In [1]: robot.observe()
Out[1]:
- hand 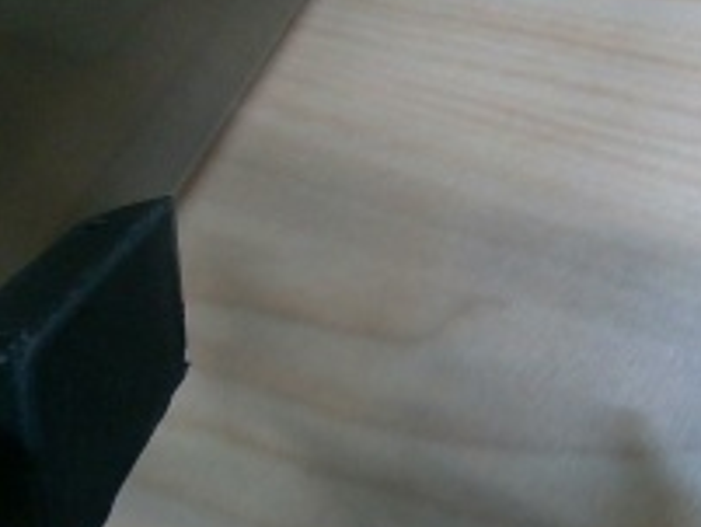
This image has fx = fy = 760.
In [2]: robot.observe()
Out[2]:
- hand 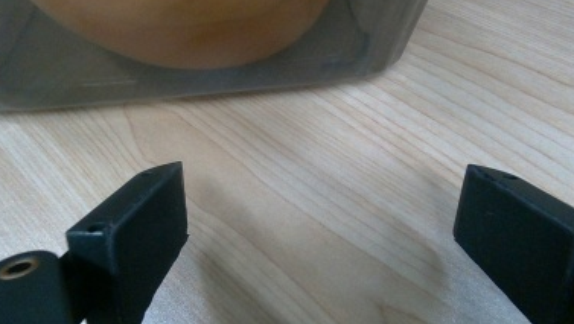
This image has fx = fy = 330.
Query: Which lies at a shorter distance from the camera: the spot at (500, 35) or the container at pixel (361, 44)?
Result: the container at pixel (361, 44)
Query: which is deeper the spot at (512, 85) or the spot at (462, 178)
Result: the spot at (512, 85)
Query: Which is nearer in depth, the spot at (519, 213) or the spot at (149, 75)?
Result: the spot at (519, 213)
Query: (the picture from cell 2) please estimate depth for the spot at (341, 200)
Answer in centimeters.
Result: about 11.7 cm
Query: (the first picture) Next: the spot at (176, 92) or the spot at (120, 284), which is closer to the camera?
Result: the spot at (120, 284)
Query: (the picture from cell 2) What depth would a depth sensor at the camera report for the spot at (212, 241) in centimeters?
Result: about 11.0 cm
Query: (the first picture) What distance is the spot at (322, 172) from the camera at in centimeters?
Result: about 14.5 cm
